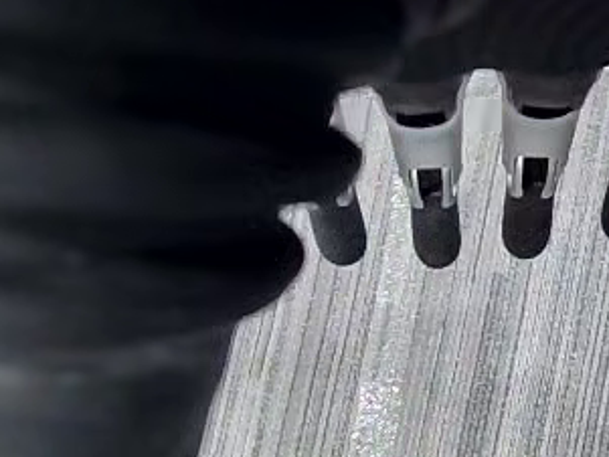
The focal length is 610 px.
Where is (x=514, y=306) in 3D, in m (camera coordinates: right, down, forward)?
(0.209, 0.074, 0.585)

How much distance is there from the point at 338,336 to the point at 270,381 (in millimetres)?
98

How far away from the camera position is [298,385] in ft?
2.227

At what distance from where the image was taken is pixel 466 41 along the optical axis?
82 millimetres

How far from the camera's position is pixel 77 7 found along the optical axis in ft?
0.171

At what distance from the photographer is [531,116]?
12.9cm

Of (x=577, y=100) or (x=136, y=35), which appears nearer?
(x=136, y=35)

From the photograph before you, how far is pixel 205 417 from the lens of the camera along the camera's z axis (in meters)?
0.066

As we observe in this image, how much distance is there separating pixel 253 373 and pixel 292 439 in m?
0.094

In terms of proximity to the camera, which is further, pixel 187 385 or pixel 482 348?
pixel 482 348

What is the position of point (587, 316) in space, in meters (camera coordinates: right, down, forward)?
(0.270, 0.080, 0.548)

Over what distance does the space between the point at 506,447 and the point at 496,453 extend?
0.012 m

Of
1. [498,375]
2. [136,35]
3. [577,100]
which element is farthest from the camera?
[498,375]

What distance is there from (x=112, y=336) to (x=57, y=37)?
0.023m

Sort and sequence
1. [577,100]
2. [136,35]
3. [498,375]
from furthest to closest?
[498,375]
[577,100]
[136,35]

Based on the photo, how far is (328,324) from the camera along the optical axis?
2.239ft

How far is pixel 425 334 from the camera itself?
24.43 inches

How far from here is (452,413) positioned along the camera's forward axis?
1.900 ft

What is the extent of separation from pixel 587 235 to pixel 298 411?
0.360 m

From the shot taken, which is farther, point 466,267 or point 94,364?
point 466,267

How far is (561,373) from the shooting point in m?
0.542

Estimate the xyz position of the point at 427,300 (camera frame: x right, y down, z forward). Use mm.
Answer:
(129, 73, 632)
